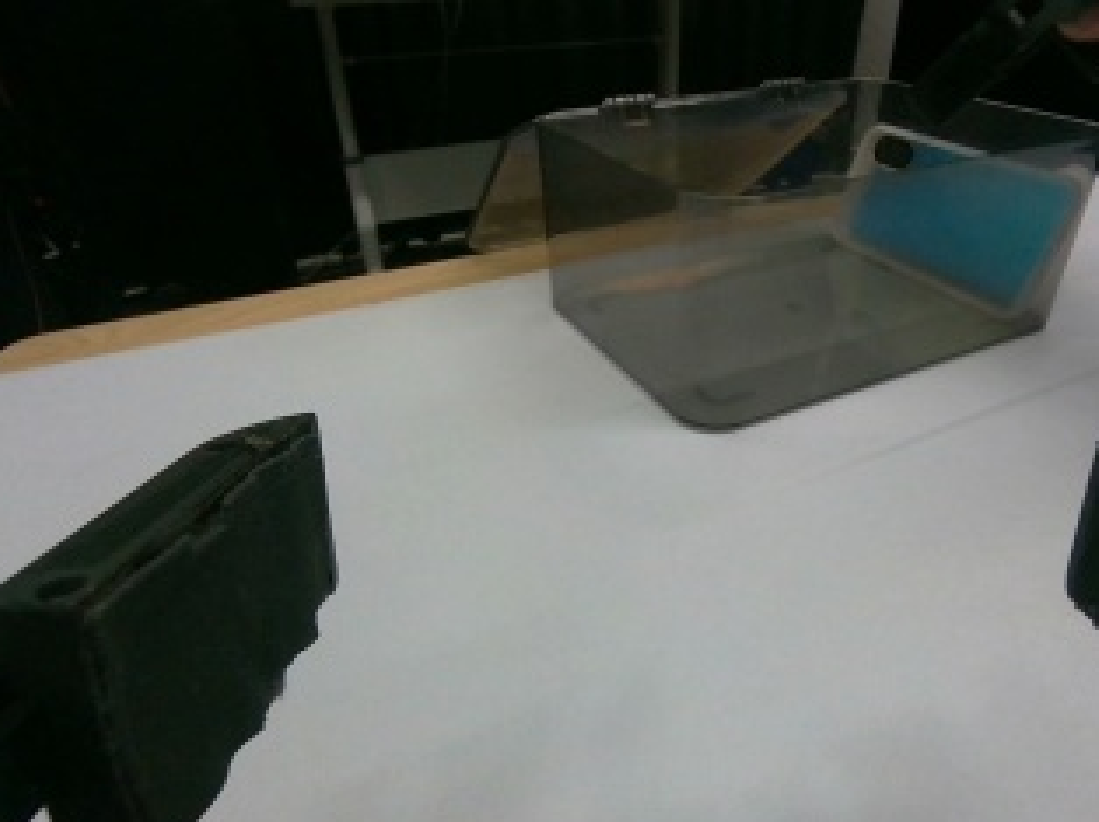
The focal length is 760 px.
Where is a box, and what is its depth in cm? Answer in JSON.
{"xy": [806, 243], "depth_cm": 28.8}
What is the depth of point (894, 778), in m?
0.188
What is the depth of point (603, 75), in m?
1.830
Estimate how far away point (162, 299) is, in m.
1.666
